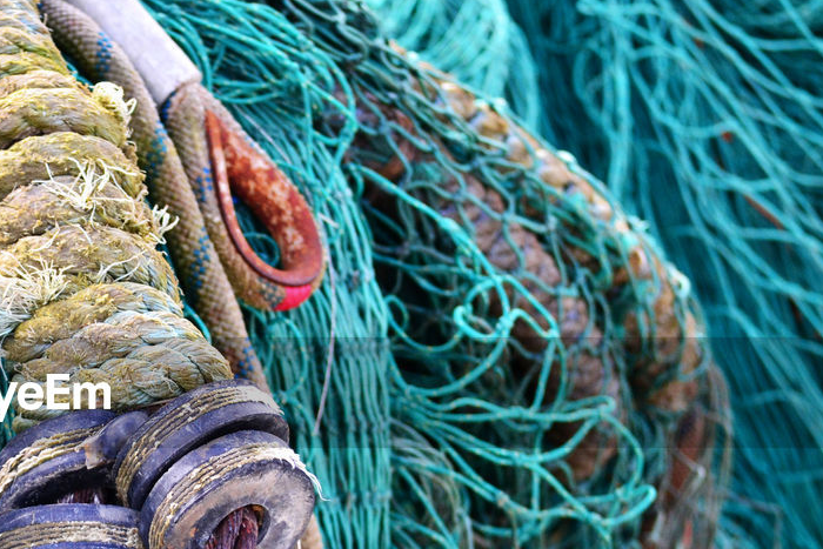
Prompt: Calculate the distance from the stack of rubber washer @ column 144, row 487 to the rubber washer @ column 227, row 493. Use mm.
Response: approx. 43 millimetres

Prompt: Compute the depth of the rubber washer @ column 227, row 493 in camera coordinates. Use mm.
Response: approx. 870 millimetres

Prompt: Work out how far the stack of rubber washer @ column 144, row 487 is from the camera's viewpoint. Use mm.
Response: approx. 889 millimetres

